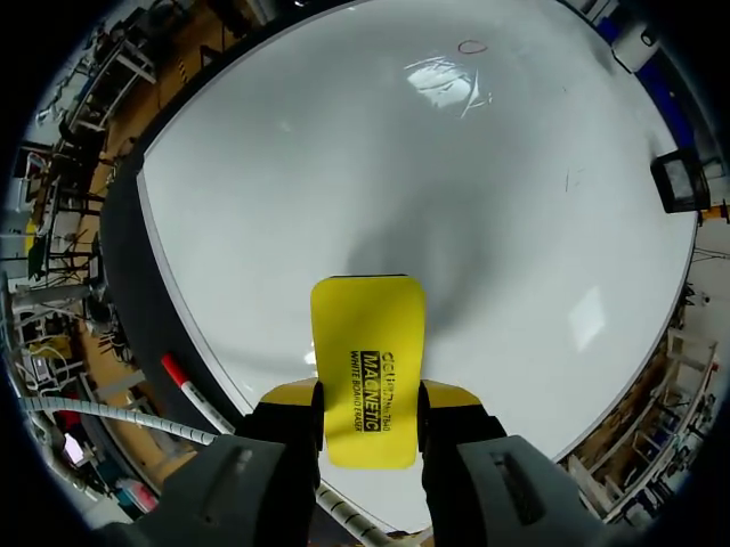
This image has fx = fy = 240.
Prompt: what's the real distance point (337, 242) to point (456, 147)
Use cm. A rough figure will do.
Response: about 11 centimetres

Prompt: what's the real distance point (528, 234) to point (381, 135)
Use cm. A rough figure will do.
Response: about 13 centimetres

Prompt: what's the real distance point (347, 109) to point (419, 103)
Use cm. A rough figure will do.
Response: about 5 centimetres

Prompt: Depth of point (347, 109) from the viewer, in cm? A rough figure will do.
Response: about 15 centimetres

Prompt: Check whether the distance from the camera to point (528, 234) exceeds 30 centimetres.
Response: no

